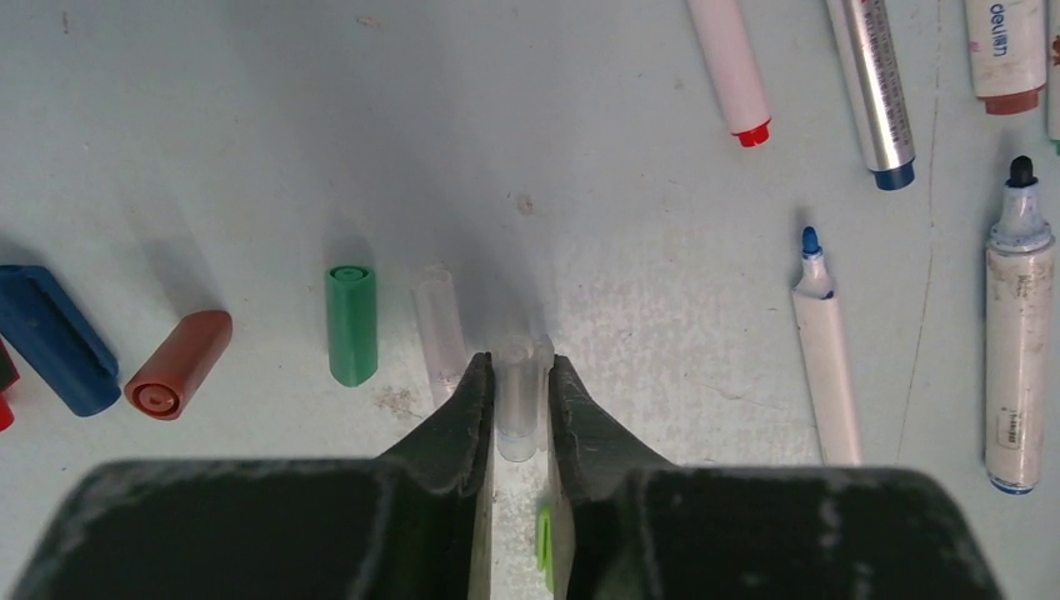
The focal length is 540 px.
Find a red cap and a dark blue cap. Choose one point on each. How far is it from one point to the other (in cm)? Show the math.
Red cap: pixel (164, 384), depth ≈ 11.5 cm
Dark blue cap: pixel (45, 328), depth ≈ 12.7 cm
Offset in the image plane ≈ 3.9 cm
Depth offset = 12.7 - 11.5 = 1.2 cm
Straight-line distance = √(offset in the image plane² + depth offset²) = √(3.9² + 1.2²) = 4.1 cm
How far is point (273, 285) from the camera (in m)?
0.138
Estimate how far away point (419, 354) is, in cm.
15.4
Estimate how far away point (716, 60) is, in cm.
12.1
